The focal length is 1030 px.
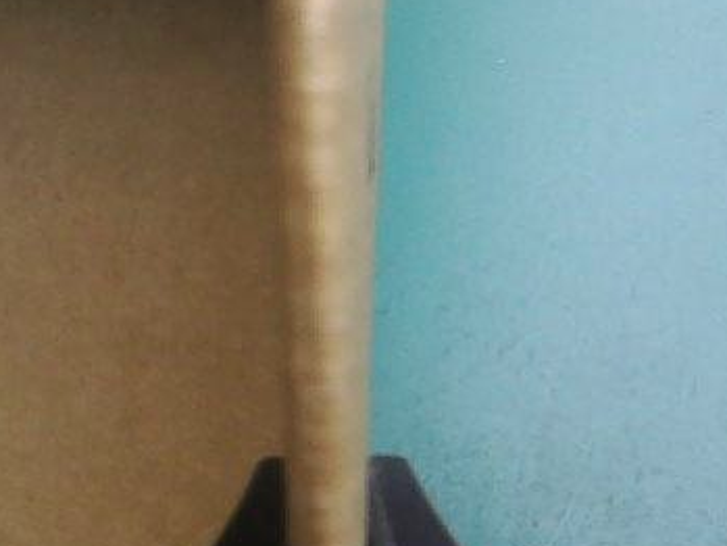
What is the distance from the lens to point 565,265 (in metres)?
0.41

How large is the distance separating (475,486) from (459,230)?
10.6cm

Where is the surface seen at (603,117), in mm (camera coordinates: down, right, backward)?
(-65, 100, -436)

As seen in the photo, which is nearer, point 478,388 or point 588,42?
point 478,388

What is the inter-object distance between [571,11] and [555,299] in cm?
14.0

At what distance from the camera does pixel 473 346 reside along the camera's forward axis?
0.40 metres

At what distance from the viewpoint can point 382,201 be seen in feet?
1.42

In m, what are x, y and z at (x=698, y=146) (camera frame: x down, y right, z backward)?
(-0.051, 0.135, -0.423)

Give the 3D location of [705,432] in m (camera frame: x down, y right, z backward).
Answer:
(0.056, 0.121, -0.373)

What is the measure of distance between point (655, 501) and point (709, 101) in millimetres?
169

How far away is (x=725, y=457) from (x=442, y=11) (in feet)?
0.76

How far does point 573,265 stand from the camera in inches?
16.07

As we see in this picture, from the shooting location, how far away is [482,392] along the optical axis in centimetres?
39.1

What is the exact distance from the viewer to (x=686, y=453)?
0.37 meters

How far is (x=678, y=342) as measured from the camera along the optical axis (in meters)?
0.39

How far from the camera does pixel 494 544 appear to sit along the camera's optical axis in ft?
1.20

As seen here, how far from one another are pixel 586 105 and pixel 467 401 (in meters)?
0.14

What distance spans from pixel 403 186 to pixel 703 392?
0.14m

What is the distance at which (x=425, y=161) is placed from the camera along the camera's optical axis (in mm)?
439
